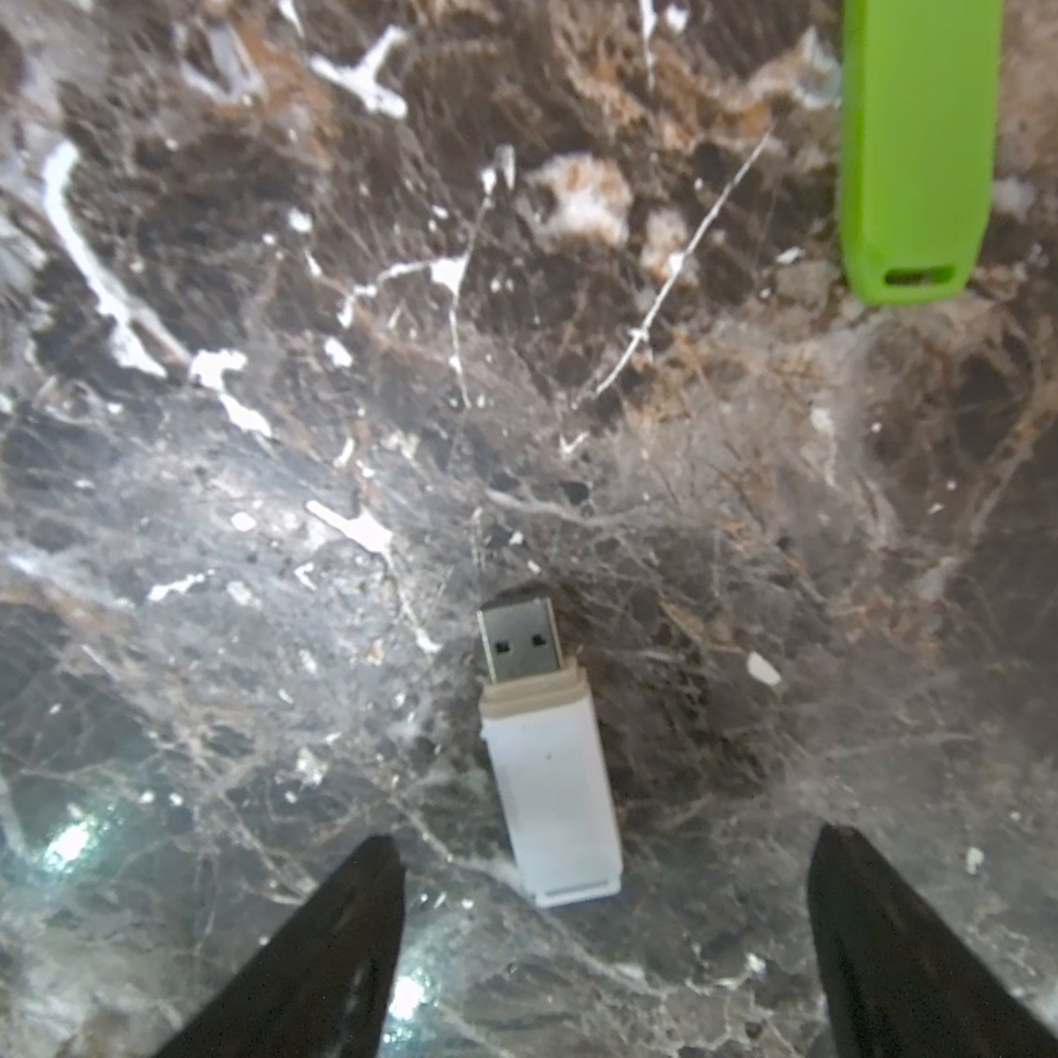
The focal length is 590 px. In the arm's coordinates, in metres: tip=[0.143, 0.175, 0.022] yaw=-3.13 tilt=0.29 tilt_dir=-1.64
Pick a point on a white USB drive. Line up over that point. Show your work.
White USB drive: at (549, 778)
Going straight down, the gripper lands at: (612, 833)
Error right in the picture ≈ -0.010 m
Error up in the picture ≈ 0.010 m
Picture right, in the arm's axes = (cos(yaw), sin(yaw)) = (cos(-3.13), sin(-3.13)) = (-1.000, -0.012)
Picture up, in the arm's axes = (-sin(yaw), cos(yaw)) = (0.012, -1.000)
Move = error right * picture right + error up * picture up = -0.010 * (-1.000, -0.012) + 0.010 * (0.012, -1.000) = (0.010, -0.010) m
New position = tip + move = (0.143, 0.175) + (0.010, -0.010) = (0.153, 0.165) m
Distance to move = sqrt(0.010^2 + (-0.010)^2) = 0.014 m
Lined up already (within 0.02 m)? 0.014 < 0.02, so yes
